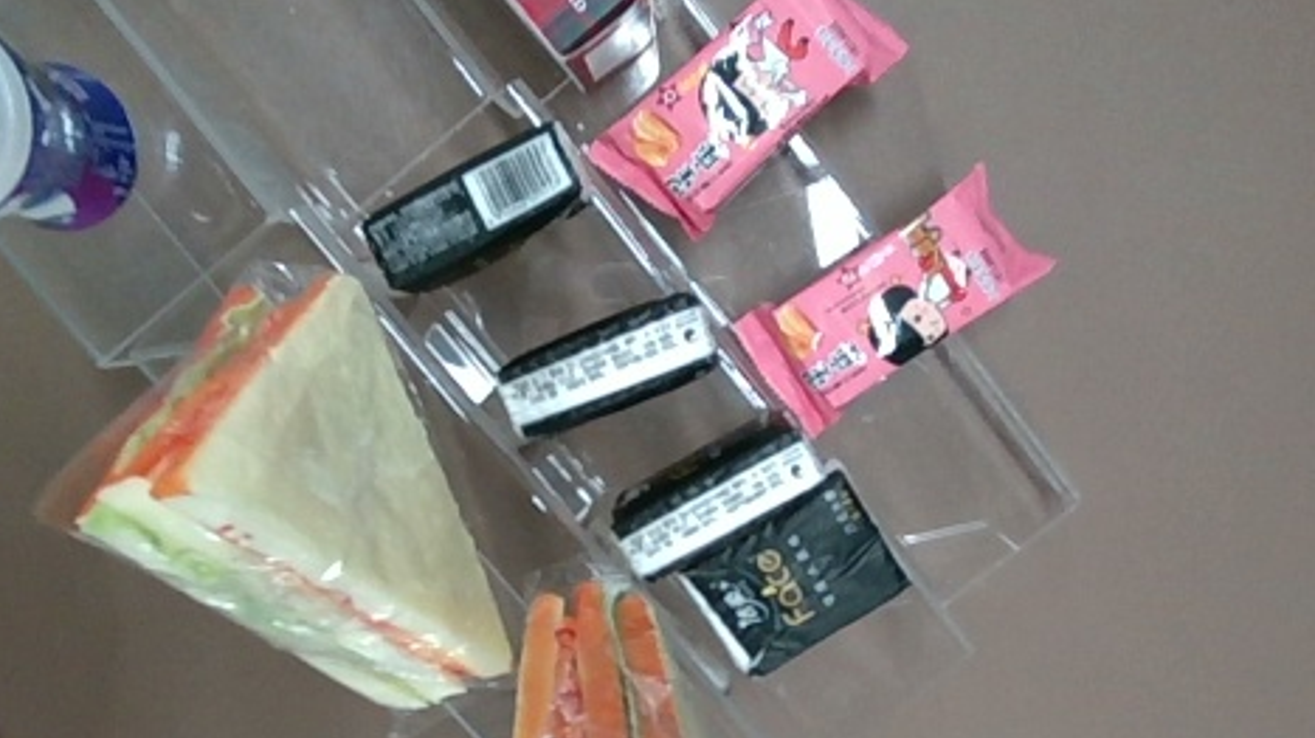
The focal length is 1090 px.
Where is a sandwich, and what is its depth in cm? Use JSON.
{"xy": [280, 488], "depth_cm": 27.4}
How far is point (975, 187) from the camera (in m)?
0.437
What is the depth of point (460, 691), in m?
0.373
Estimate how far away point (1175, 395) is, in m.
0.513
